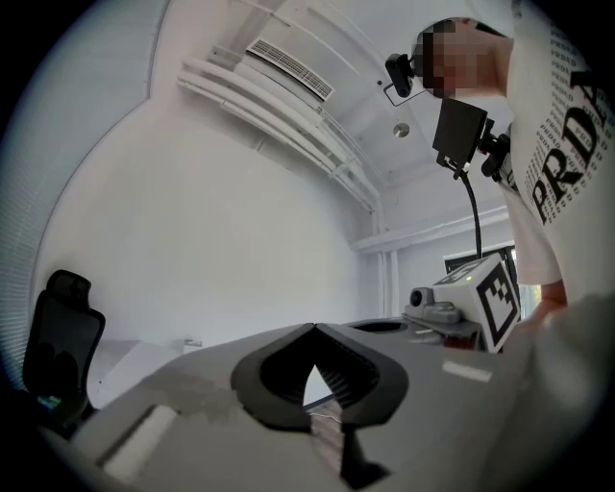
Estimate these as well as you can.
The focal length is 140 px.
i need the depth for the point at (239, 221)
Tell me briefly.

Around 1.24 meters.

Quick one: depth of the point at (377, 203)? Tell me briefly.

It's about 2.22 meters away.

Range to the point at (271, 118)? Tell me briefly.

I'd estimate 1.21 meters.

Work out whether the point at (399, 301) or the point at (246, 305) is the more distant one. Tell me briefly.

The point at (399, 301) is the more distant one.

